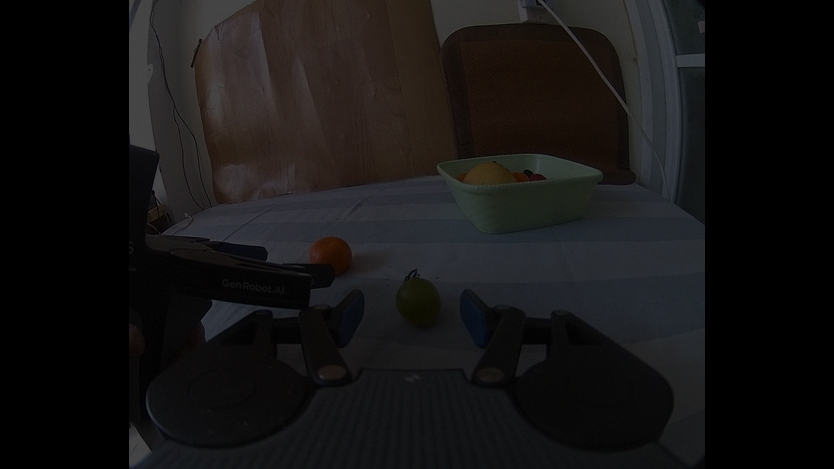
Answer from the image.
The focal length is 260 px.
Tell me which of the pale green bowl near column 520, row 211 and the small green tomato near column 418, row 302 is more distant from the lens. the pale green bowl
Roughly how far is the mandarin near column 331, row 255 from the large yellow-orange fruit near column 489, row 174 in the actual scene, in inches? 7 inches
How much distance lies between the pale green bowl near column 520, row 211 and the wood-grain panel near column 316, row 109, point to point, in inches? 20 inches
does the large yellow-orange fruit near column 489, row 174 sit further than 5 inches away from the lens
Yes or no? yes
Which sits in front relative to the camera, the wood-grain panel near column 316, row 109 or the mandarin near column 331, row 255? the mandarin
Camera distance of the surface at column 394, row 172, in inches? 23 inches
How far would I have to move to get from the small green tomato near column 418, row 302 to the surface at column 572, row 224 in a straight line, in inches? 8 inches
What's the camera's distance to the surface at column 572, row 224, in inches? 10 inches
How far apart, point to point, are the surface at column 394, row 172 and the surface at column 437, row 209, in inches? 10 inches
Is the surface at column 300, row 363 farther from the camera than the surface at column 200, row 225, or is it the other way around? the surface at column 200, row 225
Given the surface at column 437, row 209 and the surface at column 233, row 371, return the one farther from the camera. the surface at column 437, row 209
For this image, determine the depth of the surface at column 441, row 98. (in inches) 19 inches
